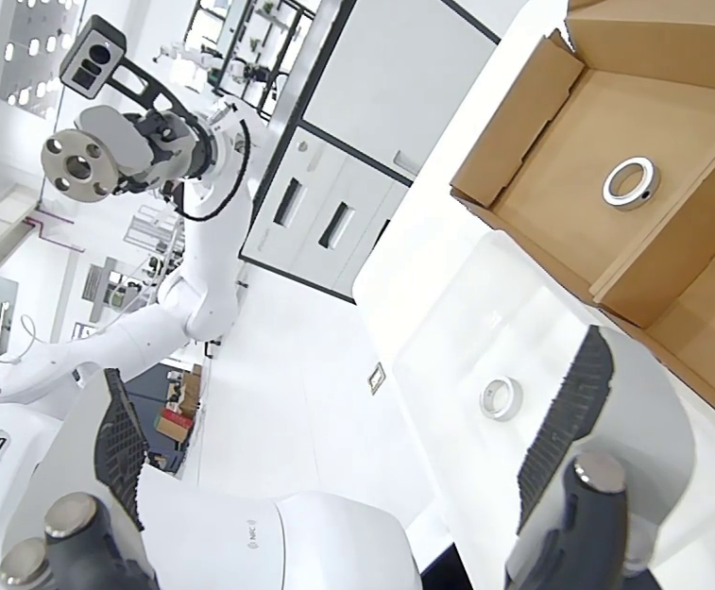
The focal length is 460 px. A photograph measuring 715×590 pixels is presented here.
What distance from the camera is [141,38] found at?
5654 mm

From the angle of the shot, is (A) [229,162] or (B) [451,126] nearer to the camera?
(A) [229,162]

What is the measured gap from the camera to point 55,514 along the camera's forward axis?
0.074m

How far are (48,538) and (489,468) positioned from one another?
467mm

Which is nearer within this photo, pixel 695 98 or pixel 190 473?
pixel 695 98

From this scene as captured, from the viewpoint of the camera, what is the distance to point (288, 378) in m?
3.365

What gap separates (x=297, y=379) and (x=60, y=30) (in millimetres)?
5335

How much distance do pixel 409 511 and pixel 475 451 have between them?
1.300 meters

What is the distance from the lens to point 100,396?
0.336ft

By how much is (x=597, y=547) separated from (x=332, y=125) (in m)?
1.068

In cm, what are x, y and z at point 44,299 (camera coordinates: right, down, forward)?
(-402.0, 6.9, 569.5)

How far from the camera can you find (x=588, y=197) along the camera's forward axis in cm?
49.7

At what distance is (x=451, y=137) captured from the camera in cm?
82.6

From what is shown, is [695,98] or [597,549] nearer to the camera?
[597,549]

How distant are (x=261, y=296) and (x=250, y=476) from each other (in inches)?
78.95

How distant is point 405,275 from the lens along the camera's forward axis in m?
0.811

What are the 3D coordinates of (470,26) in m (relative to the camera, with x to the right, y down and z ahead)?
(0.241, -0.589, 1.044)

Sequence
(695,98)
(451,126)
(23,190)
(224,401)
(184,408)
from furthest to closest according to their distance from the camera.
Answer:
(23,190), (184,408), (224,401), (451,126), (695,98)

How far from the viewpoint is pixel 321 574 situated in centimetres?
48.7

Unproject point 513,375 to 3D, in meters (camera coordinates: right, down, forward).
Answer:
(0.166, 0.090, 0.494)

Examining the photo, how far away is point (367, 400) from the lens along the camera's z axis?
7.269ft

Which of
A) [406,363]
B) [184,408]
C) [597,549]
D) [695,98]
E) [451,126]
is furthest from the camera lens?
[184,408]

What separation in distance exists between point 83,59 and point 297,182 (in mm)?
658
